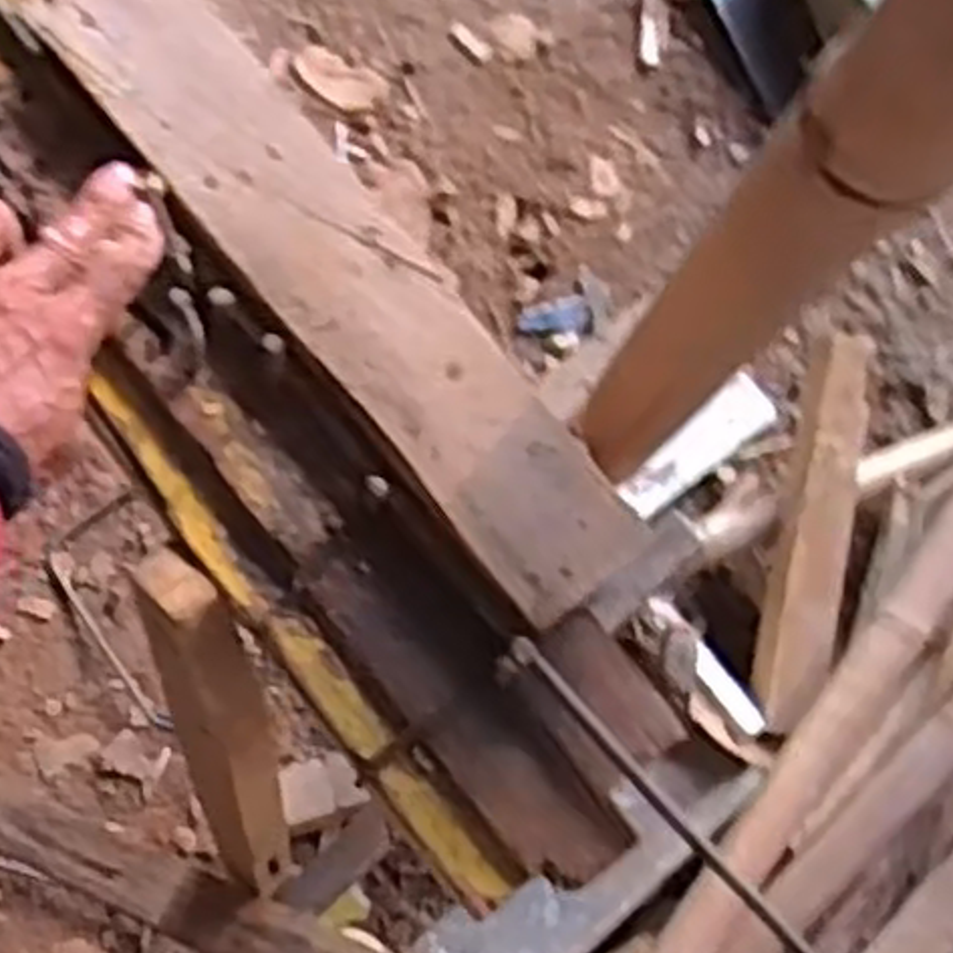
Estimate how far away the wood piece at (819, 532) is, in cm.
125.5
